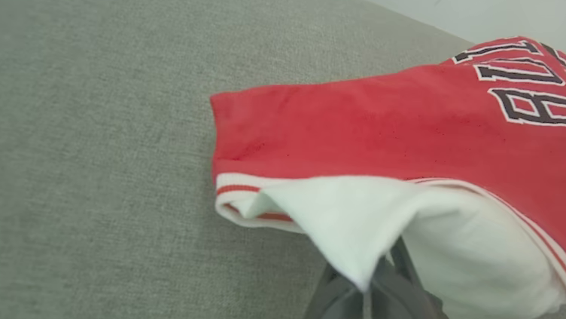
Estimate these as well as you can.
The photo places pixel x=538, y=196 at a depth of 17 cm.
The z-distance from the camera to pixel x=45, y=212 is 15 cm.
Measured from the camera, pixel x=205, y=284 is 15 cm away.
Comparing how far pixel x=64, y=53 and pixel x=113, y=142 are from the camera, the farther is pixel x=64, y=53.
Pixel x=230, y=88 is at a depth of 22 cm.
